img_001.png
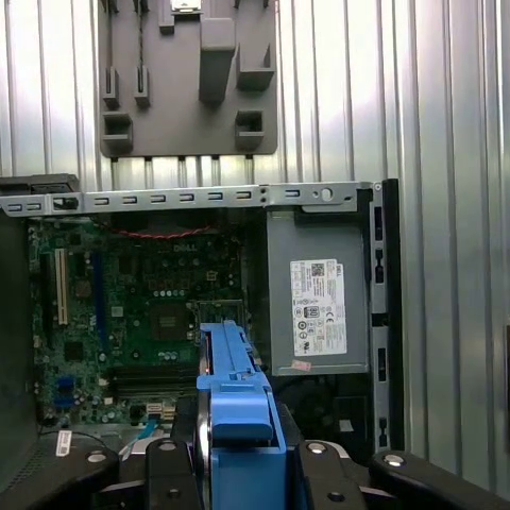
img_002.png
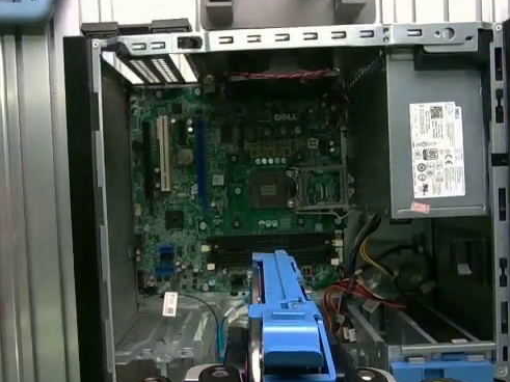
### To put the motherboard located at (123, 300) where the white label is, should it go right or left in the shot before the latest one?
Right.

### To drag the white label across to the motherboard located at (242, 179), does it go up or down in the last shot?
Down.

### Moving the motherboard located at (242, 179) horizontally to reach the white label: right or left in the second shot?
Right.

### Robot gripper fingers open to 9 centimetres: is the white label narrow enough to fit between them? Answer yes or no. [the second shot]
Yes.

